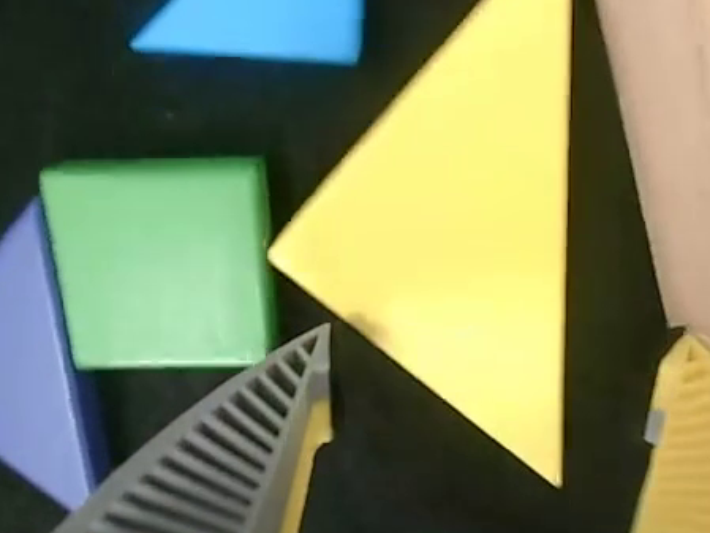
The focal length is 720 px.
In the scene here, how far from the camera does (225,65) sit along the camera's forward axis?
0.380ft

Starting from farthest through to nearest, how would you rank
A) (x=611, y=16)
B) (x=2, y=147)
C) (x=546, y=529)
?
(x=546, y=529) > (x=2, y=147) > (x=611, y=16)

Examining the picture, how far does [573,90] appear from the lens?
11.4 centimetres

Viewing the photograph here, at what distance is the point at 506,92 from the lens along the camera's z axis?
10.6 cm

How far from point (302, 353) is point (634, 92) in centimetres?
6.5

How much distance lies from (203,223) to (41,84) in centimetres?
3.5

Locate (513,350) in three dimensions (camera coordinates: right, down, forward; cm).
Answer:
(2.7, 1.4, 12.4)

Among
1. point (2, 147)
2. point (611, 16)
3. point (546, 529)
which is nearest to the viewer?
point (611, 16)

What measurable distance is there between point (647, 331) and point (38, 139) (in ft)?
0.367

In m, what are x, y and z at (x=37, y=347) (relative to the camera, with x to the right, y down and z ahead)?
(-0.057, 0.014, 0.131)

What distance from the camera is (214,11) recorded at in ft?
0.345

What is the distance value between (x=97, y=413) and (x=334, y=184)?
0.224ft

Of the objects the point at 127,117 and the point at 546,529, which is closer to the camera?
the point at 127,117

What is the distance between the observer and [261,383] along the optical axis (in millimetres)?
109

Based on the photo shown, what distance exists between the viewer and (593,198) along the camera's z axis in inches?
4.73

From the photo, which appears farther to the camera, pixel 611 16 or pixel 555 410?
pixel 555 410

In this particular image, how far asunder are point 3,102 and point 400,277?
0.072m

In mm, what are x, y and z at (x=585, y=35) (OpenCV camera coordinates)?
(36, -36, 110)

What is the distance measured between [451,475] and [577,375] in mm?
33

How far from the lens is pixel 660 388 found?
10.7 centimetres

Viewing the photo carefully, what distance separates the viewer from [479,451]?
0.468ft

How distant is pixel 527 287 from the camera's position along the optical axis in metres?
0.119
